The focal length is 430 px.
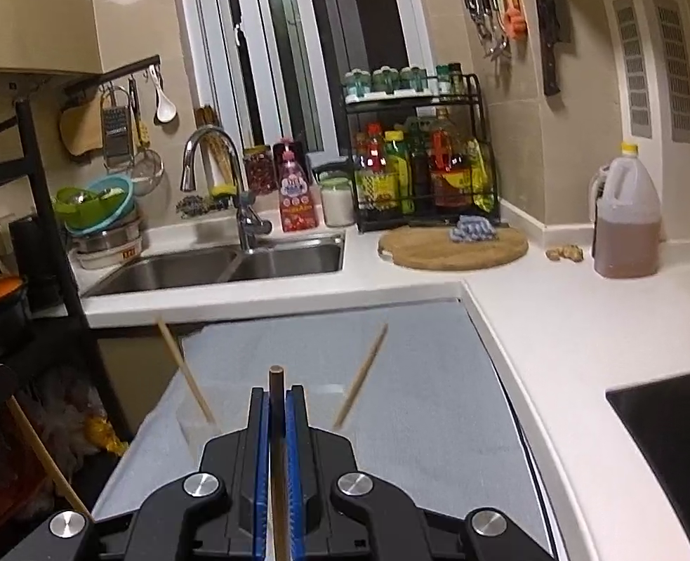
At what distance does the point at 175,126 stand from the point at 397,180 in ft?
2.388

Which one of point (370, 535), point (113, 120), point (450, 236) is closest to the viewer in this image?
point (370, 535)

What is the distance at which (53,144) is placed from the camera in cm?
119.5

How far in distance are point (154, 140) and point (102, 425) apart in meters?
0.912

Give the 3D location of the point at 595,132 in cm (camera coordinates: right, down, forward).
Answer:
(55.3, -31.7, 78.0)

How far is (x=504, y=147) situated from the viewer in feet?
3.443

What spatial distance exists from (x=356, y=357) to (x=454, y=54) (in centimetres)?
100.7

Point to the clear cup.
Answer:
(199,427)

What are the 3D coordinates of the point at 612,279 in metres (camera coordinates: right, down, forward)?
(0.520, -0.006, 0.715)

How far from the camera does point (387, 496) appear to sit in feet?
0.249

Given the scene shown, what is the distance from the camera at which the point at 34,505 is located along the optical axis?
0.631 metres

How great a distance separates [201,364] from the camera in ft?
2.279

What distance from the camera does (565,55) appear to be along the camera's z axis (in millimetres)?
730

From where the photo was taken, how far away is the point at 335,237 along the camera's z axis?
48.71 inches

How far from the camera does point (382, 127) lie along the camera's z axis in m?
1.181

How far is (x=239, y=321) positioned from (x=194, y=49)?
99.3cm

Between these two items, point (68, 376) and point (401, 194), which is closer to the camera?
point (68, 376)

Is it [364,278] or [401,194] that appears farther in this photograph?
[401,194]
